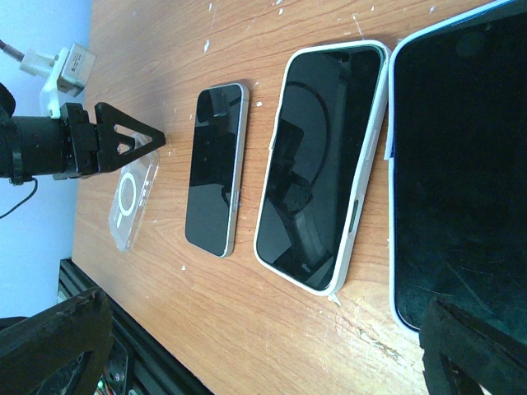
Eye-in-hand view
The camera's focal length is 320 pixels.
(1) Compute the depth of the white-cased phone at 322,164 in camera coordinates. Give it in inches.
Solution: roughly 7.7 inches
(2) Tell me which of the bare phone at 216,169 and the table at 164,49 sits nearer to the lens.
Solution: the bare phone
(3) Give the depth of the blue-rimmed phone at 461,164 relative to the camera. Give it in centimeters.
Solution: roughly 14.3 centimeters
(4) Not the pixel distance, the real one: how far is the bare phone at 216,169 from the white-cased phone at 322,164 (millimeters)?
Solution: roughly 115 millimeters
